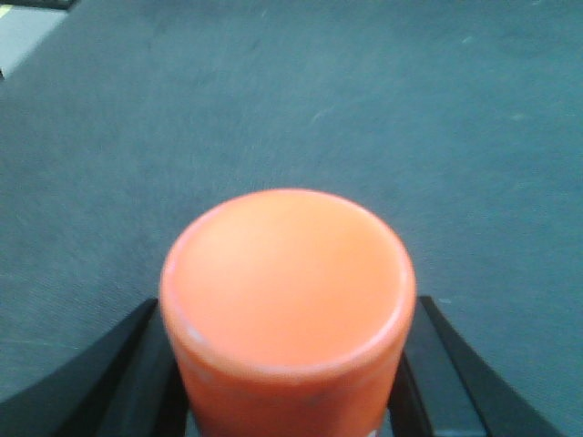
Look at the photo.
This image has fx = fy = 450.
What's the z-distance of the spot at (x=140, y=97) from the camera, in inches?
17.5 inches.
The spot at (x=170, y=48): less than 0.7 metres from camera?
Yes.
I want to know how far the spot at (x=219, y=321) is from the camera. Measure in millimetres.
73 millimetres.
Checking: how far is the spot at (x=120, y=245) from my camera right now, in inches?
12.5 inches.
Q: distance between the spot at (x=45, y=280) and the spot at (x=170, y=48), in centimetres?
30.7 centimetres.
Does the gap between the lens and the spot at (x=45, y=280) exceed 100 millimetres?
Yes.
